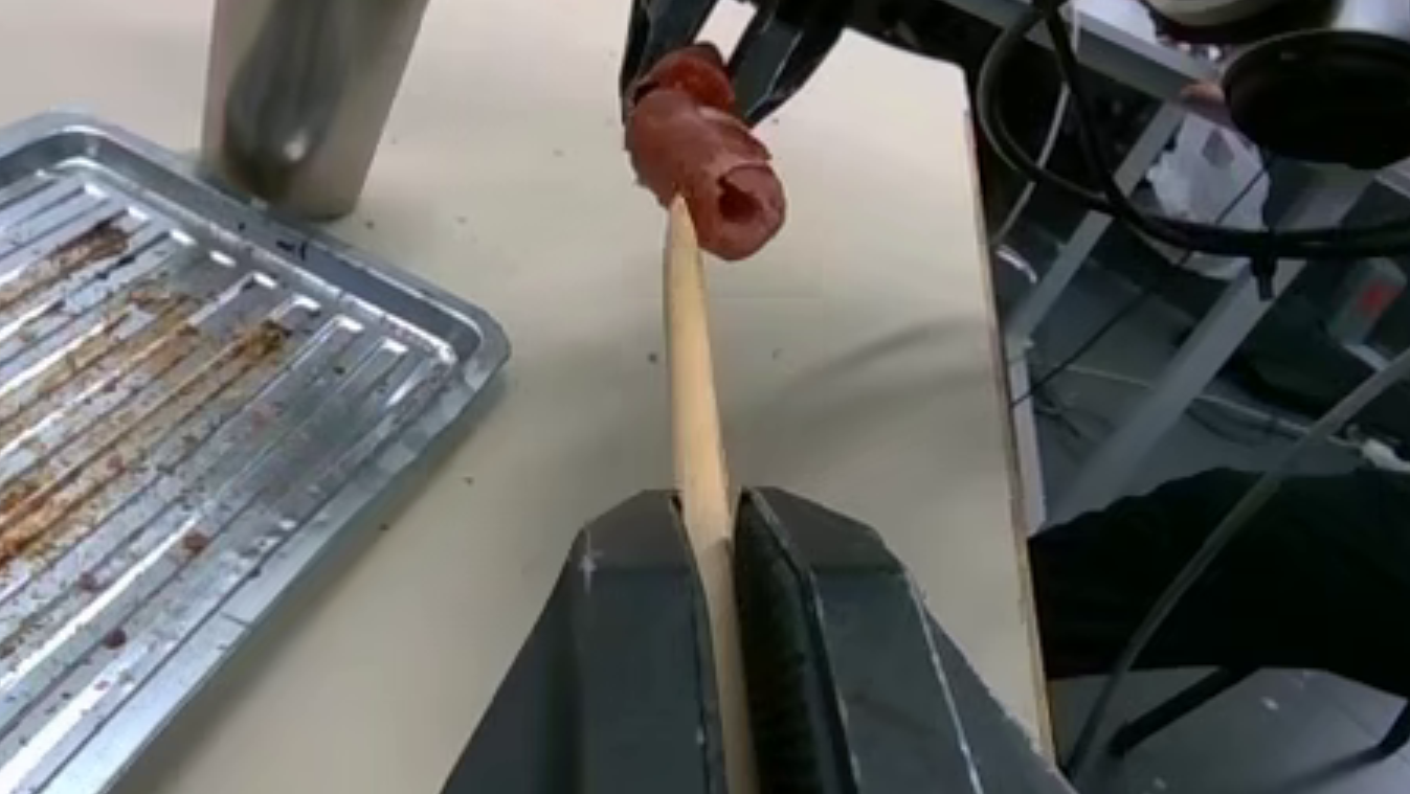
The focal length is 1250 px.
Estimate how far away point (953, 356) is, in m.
0.431
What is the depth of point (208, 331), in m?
0.297
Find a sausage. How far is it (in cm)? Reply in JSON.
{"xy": [689, 136], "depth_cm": 18.5}
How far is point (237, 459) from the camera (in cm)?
26.4
